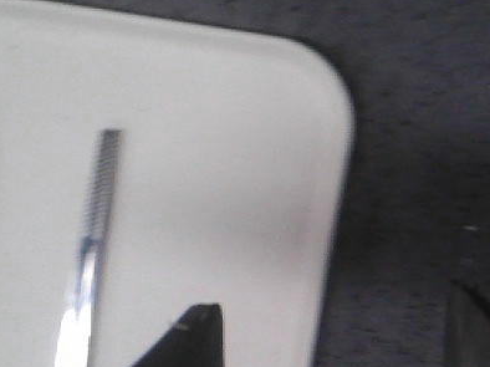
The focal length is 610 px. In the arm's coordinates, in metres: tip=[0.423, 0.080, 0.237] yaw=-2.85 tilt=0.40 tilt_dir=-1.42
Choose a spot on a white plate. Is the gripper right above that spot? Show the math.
White plate: pixel (235, 121)
Where the gripper would land: (322, 276)
Error right in the image ≈ -0.031 m
Error up in the image ≈ 0.059 m
Image right, in the arm's axes = (cos(yaw), sin(yaw)) = (cos(-2.85), sin(-2.85)) = (-0.958, -0.287)
Image up, in the arm's axes = (-sin(yaw), cos(yaw)) = (0.287, -0.958)
Move = error right × image right + error up × image up = -0.031 × (-0.958, -0.287) + 0.059 × (0.287, -0.958) = (0.047, -0.048) m
New position = tip + move = (0.423, 0.080) + (0.047, -0.048) = (0.470, 0.032) m
Length of the move = √(0.047² + (-0.048)²) = 0.067 m
Lined up (within 0.02 m)? 0.067 ≥ 0.02, so no
